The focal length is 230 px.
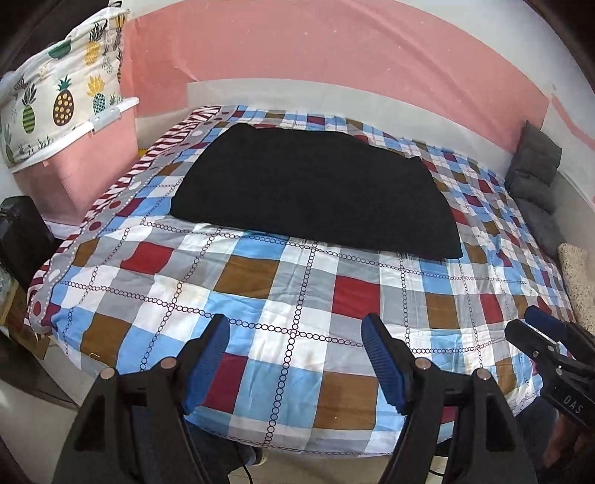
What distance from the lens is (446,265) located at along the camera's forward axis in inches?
15.02

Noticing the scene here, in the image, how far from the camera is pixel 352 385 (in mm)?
224

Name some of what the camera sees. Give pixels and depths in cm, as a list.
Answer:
- bed (260, 283): 30.2 cm

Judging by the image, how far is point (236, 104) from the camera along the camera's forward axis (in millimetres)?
779

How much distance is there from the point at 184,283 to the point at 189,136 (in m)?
0.544

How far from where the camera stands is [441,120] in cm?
67.8

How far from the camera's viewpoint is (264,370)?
22.6 centimetres

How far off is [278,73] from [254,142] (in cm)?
52.5

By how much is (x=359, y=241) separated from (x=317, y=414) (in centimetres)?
26.5

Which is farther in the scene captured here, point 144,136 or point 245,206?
point 144,136

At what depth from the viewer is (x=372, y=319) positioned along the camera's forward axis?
4.12 inches

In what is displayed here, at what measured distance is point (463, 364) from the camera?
0.244 meters

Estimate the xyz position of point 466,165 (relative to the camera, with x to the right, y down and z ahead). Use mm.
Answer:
(755, -394, 732)

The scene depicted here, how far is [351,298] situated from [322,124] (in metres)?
0.685

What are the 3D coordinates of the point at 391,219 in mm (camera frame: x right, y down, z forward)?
(162, -61, 357)

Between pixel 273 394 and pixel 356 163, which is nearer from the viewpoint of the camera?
pixel 273 394

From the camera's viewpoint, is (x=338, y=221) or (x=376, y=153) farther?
(x=376, y=153)

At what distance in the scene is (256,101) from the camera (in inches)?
30.21
